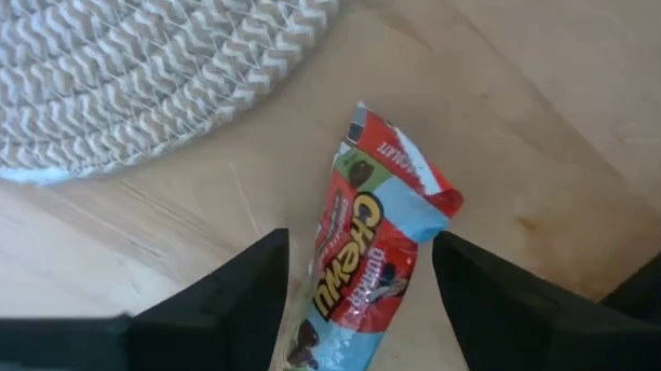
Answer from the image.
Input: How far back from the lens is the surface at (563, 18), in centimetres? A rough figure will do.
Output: around 10 centimetres
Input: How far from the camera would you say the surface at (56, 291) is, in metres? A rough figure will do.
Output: around 0.13 metres
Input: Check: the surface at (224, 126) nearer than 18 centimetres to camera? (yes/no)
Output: yes
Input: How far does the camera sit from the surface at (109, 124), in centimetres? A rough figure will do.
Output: around 10 centimetres
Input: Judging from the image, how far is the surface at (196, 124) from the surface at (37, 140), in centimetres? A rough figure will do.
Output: around 5 centimetres
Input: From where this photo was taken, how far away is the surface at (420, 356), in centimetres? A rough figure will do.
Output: around 16 centimetres
